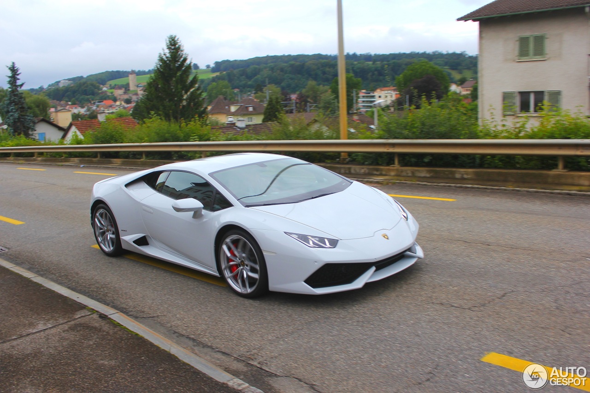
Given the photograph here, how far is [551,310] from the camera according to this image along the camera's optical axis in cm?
415

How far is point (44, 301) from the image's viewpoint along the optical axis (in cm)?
511

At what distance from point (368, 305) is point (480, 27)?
28808mm

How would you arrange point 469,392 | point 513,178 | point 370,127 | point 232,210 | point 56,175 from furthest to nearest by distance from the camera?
point 56,175, point 370,127, point 513,178, point 232,210, point 469,392

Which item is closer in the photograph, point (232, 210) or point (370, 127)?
point (232, 210)

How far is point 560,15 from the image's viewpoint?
26938 mm

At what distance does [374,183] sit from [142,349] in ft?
26.8

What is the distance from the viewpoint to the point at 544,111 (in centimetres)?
1023

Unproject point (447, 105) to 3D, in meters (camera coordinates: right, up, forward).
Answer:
(3.51, 2.10, 11.76)

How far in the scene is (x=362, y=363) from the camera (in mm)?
3572

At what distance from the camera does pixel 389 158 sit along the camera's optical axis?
1211cm

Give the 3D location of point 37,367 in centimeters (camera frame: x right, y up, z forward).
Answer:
(-187, -124, 371)

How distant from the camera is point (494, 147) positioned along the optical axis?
980cm

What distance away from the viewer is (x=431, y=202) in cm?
899

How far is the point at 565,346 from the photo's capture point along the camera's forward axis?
3547 mm

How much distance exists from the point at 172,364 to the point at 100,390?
19.6 inches

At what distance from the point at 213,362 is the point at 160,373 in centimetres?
42

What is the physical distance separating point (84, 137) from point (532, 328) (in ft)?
77.2

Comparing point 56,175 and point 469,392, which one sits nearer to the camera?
point 469,392

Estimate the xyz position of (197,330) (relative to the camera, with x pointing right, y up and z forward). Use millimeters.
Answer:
(-833, -1147, 4395)

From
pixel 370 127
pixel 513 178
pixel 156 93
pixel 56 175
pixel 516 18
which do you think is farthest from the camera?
pixel 156 93

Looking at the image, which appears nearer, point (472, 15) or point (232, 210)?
point (232, 210)

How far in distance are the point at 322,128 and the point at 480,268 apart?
9.37 metres
